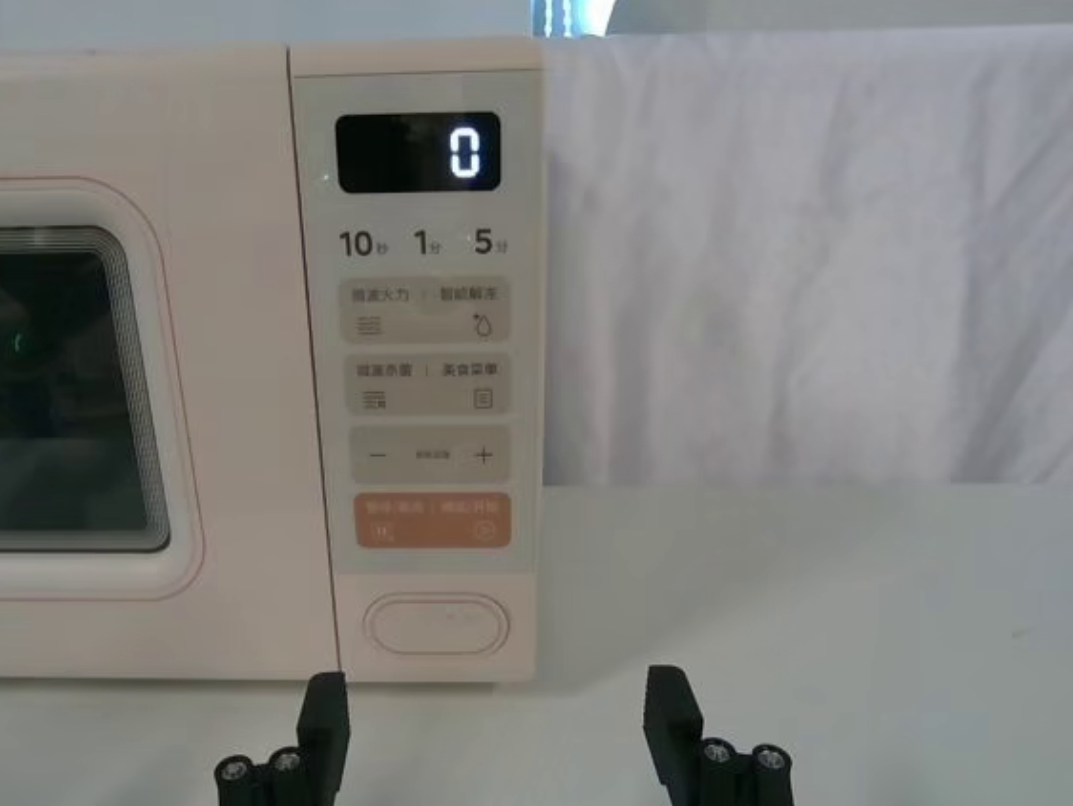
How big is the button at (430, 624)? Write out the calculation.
Physical span ≈ 5.7 cm
Edges: (363, 624), (508, 624)
Apparent span = 508 − 363 = 145 px
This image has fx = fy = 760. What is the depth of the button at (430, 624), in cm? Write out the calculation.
Distance from the camera = focal length × physical span ÷ apparent span = 760 × 5.7 ÷ 145 = 29.9 cm
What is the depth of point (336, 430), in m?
0.270
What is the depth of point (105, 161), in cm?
24.2
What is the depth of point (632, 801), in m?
0.267
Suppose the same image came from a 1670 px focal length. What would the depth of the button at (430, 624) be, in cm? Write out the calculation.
Distance from the camera = focal length × physical span ÷ apparent span = 1670 × 5.7 ÷ 145 = 65.6 cm
